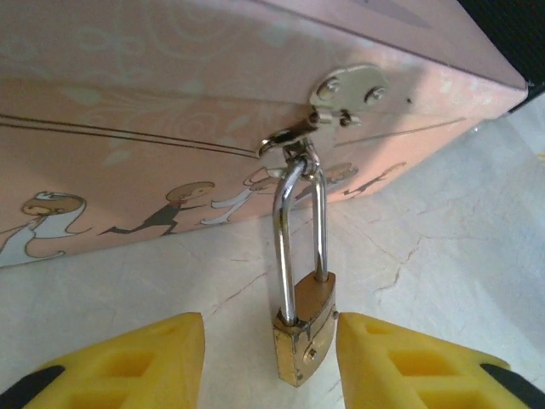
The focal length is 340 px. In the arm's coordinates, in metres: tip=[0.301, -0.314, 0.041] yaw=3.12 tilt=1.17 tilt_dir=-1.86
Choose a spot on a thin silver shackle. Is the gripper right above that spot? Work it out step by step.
Thin silver shackle: pixel (283, 231)
Spot straight below the gripper: (232, 349)
Offset right in the image ≈ -0.008 m, ignoring height (the point only appears right of the landing spot because of the viewpoint)
Offset up in the image ≈ 0.021 m
Image right, in the arm's axes = (cos(yaw), sin(yaw)) = (cos(3.12), sin(3.12)) = (-1.000, 0.022)
Image up, in the arm's axes = (-sin(yaw), cos(yaw)) = (-0.022, -1.000)
Move = offset right · image right + offset up · image up = -0.008 · (-1.000, 0.022) + 0.021 · (-0.022, -1.000) = (0.008, -0.021) m
Target = tip + move = (0.301, -0.314) + (0.008, -0.021) = (0.309, -0.335) m
Distance to move = √(0.008² + (-0.021)²) = 0.022 m
Lined up (within 0.02 m)? 0.022 ≥ 0.02, so no
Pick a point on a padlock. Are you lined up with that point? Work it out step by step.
Padlock: pixel (306, 336)
Spot straight below the gripper: (232, 349)
Offset right in the image ≈ 0.011 m
Offset up in the image ≈ 0.000 m
Image right, in the arm's axes = (cos(yaw), sin(yaw)) = (cos(3.12), sin(3.12)) = (-1.000, 0.022)
Image up, in the arm's axes = (-sin(yaw), cos(yaw)) = (-0.022, -1.000)
Move = offset right · image right + offset up · image up = 0.011 · (-1.000, 0.022) + 0.000 · (-0.022, -1.000) = (-0.011, 0.000) m
Target = tip + move = (0.301, -0.314) + (-0.011, 0.000) = (0.290, -0.314) m
Distance to move = √((-0.011)² + 0.000²) = 0.011 m
Lined up (within 0.02 m)? 0.011 < 0.02, so yes
